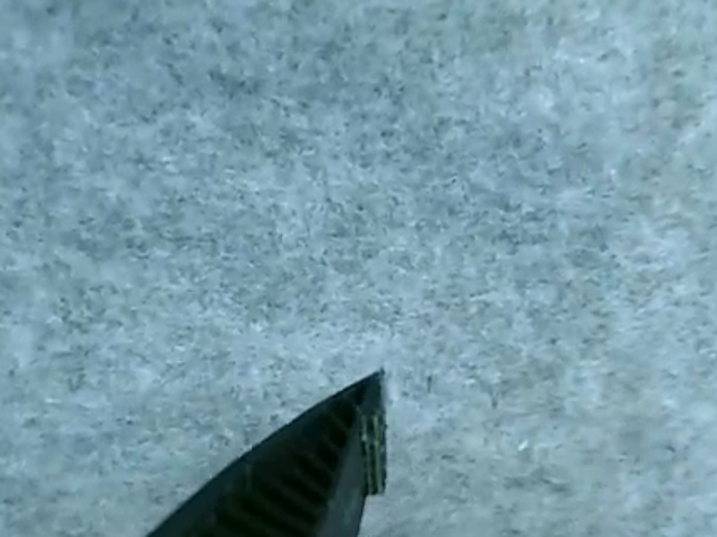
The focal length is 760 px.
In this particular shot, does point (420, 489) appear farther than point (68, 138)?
Yes

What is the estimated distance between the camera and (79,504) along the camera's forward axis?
0.166m

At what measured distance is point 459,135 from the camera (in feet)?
0.403

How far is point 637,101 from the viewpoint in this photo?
0.388 feet

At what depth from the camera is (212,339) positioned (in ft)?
0.476

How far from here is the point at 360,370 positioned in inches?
5.75

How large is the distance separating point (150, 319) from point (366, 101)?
58mm

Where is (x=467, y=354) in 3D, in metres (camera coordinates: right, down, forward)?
(0.021, 0.016, 0.143)

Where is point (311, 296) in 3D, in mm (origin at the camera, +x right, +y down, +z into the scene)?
(-9, 5, 139)

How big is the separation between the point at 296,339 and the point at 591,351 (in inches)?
2.21

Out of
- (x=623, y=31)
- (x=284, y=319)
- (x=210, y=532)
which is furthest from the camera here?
(x=284, y=319)

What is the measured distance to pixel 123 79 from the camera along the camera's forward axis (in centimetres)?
12.4

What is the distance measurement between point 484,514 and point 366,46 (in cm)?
10.1

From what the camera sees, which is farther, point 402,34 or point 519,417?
point 519,417

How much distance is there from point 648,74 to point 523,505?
93mm

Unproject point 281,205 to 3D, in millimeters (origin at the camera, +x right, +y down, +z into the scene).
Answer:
(-13, -11, 131)

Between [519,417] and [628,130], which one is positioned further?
[519,417]

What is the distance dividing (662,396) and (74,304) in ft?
0.370

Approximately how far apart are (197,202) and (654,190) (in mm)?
77

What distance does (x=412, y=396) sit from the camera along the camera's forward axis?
0.148 meters

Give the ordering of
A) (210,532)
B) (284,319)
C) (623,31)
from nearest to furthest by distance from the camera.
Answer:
(210,532), (623,31), (284,319)

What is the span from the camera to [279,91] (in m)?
0.122

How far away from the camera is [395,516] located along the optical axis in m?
0.163
